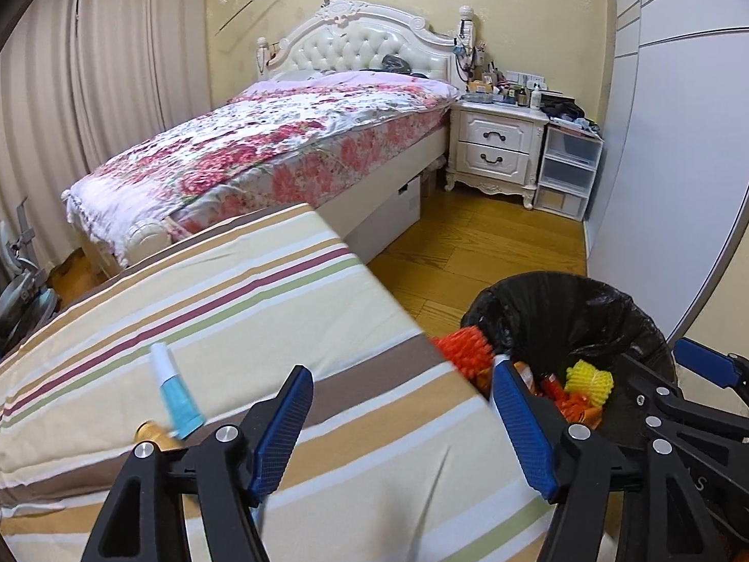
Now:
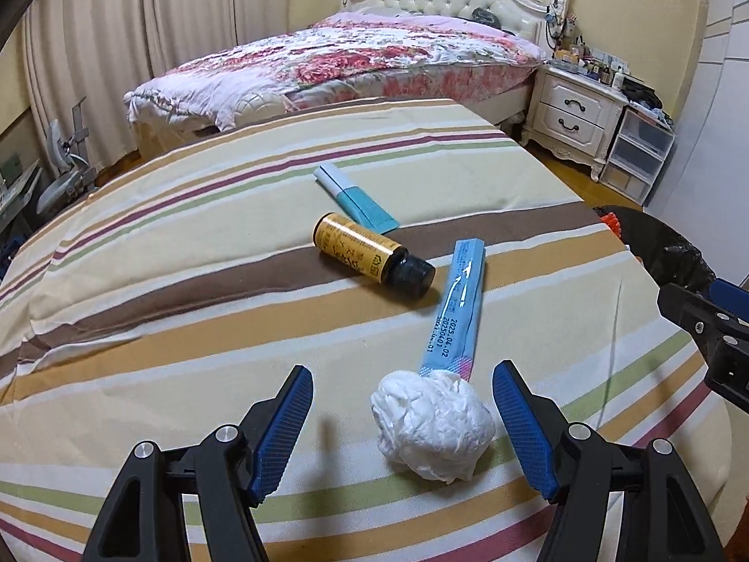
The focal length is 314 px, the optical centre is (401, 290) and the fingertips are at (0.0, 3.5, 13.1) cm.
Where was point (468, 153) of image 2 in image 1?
[289, 297]
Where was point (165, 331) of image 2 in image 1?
[77, 507]
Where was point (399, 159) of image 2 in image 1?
[222, 322]
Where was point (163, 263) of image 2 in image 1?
[66, 446]
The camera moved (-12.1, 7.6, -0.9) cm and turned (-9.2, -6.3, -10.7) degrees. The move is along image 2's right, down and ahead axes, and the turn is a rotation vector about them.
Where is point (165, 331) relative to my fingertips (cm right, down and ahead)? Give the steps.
Same point in image 1: (77, 507)
Lens distortion: too large to triangulate
Estimated depth ≈ 14.3 cm
Right of the camera ≈ -13.8 cm
Down from the camera ≈ 2.4 cm
From the fingertips = (right, down, depth) − fingertips = (-13.8, 2.4, 14.3) − (0.0, 3.5, 13.1) = (-13.8, -1.1, 1.2) cm
If I closed now, would that point be between the fingertips? no
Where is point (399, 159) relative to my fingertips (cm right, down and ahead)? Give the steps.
Same point in image 1: (222, 322)
Lens distortion: too large to triangulate
Estimated depth ≈ 25.1 cm
Right of the camera ≈ -0.2 cm
Down from the camera ≈ -11.2 cm
From the fingertips = (right, down, depth) − fingertips = (-0.2, -11.2, 25.1) − (0.0, 3.5, 13.1) = (-0.2, -14.7, 12.0) cm
If I closed now, would that point be between the fingertips? no
